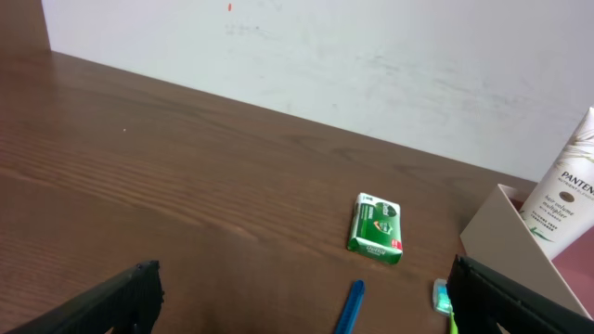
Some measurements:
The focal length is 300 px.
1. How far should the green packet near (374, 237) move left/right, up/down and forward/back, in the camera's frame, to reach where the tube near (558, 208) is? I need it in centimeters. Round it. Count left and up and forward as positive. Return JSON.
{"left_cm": -17, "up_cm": 4, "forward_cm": -4}
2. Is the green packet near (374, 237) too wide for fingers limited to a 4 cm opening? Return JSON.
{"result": true}
